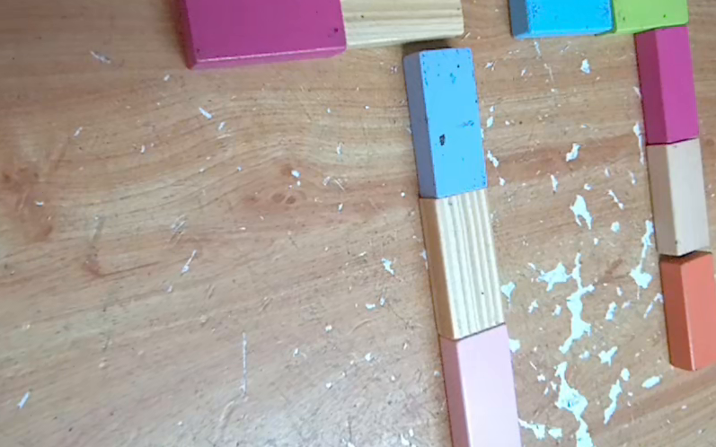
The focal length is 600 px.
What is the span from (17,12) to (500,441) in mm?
253

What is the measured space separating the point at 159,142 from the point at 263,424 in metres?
0.111

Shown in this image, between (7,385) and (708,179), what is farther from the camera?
(708,179)

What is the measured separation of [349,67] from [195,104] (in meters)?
0.067

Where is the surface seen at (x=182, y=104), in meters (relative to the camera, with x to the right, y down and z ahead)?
(-0.065, -0.043, 0.226)

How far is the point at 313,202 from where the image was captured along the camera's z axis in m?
0.251

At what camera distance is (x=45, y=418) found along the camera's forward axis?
0.213 m

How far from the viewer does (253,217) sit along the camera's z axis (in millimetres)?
240

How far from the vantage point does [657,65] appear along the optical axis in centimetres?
32.3

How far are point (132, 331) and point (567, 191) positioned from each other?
0.218 meters

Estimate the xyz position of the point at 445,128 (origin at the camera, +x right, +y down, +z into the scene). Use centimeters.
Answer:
(3.9, -4.0, 26.1)

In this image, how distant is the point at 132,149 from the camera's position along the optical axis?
8.64 inches

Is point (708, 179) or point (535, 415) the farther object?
point (708, 179)

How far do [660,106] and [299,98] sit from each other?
0.209 m

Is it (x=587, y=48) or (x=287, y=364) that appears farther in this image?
(x=587, y=48)

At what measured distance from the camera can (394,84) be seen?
0.265 meters

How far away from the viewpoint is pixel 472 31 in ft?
0.925

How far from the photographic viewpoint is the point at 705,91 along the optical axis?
14.20 inches

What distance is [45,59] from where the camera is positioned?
0.205 metres

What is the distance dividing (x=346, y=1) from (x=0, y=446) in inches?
7.54

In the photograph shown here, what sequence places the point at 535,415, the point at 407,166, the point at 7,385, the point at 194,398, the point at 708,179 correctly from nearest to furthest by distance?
1. the point at 7,385
2. the point at 194,398
3. the point at 407,166
4. the point at 535,415
5. the point at 708,179

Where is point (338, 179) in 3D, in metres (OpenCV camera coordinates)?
(-0.008, -0.019, 0.255)

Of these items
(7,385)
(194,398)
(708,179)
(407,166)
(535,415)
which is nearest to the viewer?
(7,385)
